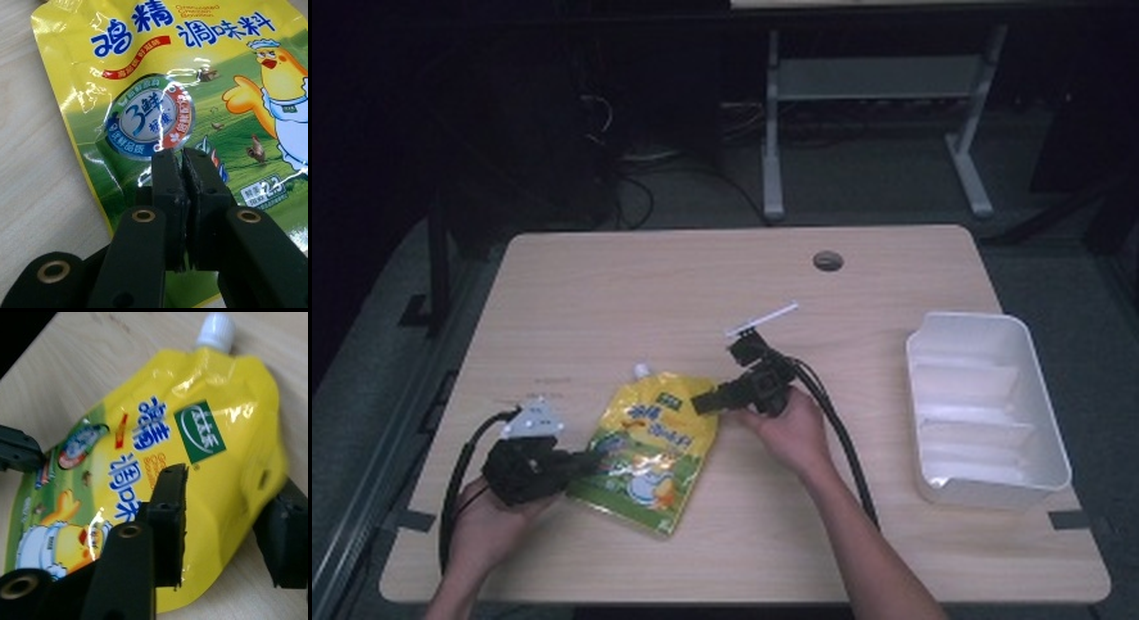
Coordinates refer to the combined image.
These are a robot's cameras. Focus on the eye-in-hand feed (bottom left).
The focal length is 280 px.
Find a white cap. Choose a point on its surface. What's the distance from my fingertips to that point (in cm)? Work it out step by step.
Where the fingertips would meet: at (214, 482), depth ~ 11.2 cm
White cap: at (215, 329), depth ~ 16.2 cm
Ahead = object depth - fingertip depth = 16.2 - 11.2 = 5.0 cm
Right of the fingertips ~ 0.4 cm
Down from the fingertips ~ -8.6 cm
Straight-line distance = sqrt(ahead**2 + right**2 + down**2) = sqrt(5.0**2 + 0.4**2 + (-8.6)**2) = 10.0 cm
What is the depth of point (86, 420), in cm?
20.0
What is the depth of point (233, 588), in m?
0.12
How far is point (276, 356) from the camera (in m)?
0.16
